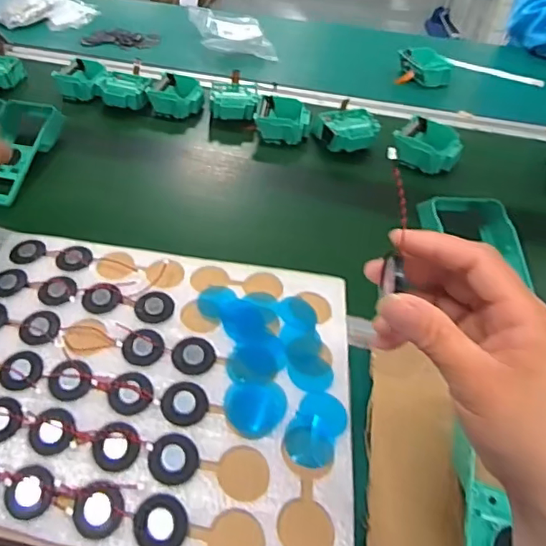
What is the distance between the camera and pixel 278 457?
0.381m

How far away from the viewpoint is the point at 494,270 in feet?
0.908

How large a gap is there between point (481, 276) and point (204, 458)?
217mm

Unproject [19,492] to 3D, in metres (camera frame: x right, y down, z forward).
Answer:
(-0.171, 0.144, 0.341)

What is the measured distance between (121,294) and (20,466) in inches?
6.06

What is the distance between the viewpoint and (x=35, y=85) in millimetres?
802

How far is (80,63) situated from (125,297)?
0.593 m

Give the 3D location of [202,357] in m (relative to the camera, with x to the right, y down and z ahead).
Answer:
(-0.060, 0.064, 0.419)

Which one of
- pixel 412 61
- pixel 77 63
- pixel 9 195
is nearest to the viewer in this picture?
pixel 9 195

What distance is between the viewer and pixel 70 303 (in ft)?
1.426

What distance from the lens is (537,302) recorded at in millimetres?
271

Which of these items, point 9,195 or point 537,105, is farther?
point 537,105

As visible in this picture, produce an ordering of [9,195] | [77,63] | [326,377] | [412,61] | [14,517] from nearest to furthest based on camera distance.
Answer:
[14,517]
[326,377]
[9,195]
[77,63]
[412,61]

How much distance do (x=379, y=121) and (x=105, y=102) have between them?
42.7 cm

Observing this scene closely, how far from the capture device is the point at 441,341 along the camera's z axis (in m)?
0.271

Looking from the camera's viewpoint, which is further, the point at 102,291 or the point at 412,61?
the point at 412,61

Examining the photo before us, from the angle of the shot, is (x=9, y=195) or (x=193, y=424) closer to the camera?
(x=193, y=424)

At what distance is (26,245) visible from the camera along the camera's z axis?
1.544 ft

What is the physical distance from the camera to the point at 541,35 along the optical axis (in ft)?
3.407

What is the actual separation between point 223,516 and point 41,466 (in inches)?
5.00

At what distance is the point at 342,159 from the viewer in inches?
31.24

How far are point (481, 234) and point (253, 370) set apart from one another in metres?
0.392

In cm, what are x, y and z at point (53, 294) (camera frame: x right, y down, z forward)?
(-19.7, 1.9, 43.8)
